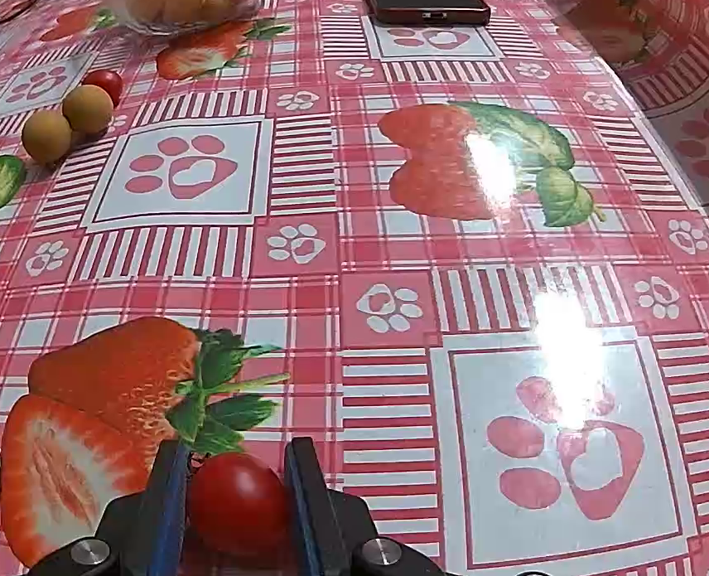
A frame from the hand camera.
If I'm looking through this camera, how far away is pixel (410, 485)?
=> 12.1 cm
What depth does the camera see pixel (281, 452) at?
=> 12.6 cm
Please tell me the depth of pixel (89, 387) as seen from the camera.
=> 13.4 cm
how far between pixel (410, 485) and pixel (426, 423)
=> 1.8 cm
